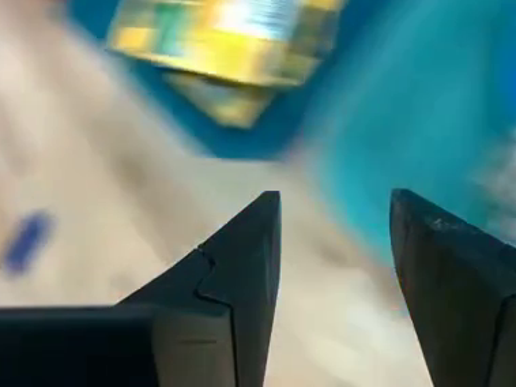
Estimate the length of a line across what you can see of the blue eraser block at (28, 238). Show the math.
Real size ≈ 5.1 cm
Edge pixels: (12, 271), (42, 211)
Apparent size = √((42 − 12)² + (271 − 211)²) = 67 px
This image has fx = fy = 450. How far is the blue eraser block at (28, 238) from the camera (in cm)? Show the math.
Distance = focal length × real size ÷ apparent size = 450 × 5.1 ÷ 67 = 34.3 cm
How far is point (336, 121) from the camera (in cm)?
27.2
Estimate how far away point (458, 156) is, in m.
0.24
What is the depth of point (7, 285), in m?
0.34
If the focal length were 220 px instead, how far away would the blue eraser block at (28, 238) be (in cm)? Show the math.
Distance = focal length × real size ÷ apparent size = 220 × 5.1 ÷ 67 = 16.7 cm
